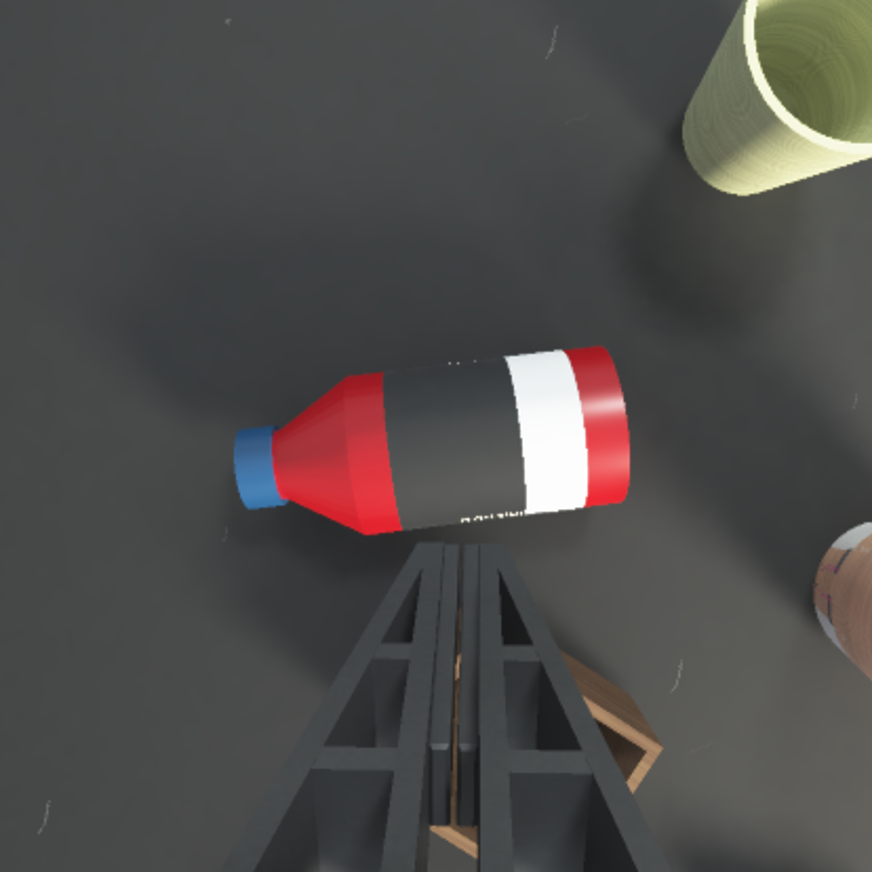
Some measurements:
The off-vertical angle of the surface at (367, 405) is 51 degrees.
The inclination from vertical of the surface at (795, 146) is 6 degrees.
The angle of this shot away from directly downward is 3 degrees.
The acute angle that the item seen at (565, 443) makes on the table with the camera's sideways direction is 7 degrees.
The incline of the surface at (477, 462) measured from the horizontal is 11 degrees.
